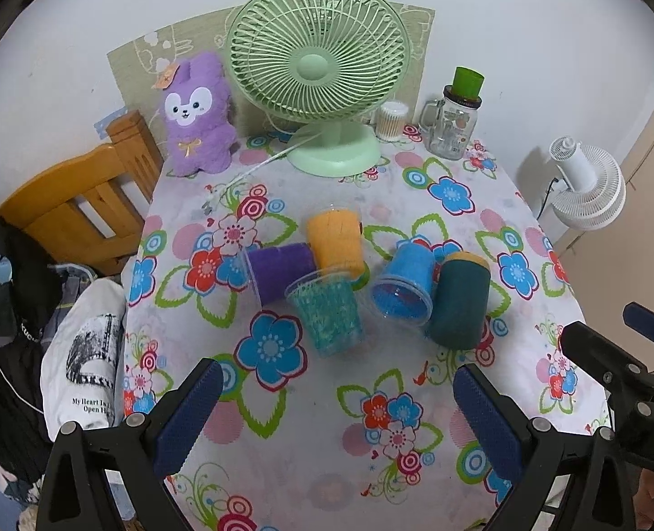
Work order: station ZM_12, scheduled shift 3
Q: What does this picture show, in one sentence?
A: Several coloured cups lie on a table with a floral cloth, with a fan, a plush toy and a glass jar at the back and black robot grippers in the foreground.
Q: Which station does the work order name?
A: ZM_12
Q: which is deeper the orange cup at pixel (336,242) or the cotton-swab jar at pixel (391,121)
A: The cotton-swab jar
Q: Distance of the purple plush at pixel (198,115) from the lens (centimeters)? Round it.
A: 38 centimeters
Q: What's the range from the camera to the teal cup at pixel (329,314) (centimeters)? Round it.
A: 27 centimeters
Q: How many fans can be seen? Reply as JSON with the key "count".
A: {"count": 2}
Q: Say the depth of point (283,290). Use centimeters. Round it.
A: 29 centimeters
